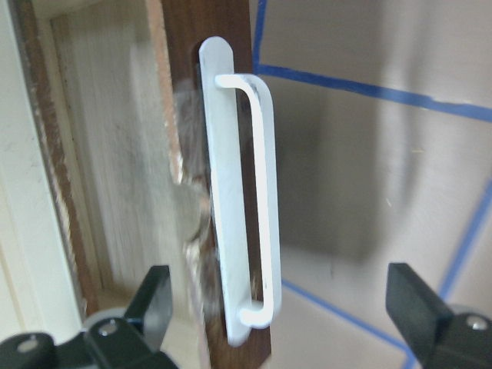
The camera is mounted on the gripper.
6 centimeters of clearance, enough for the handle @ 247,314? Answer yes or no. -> Yes
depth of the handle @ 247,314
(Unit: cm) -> Roughly 23.8 centimeters
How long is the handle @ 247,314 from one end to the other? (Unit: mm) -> Roughly 159 millimeters
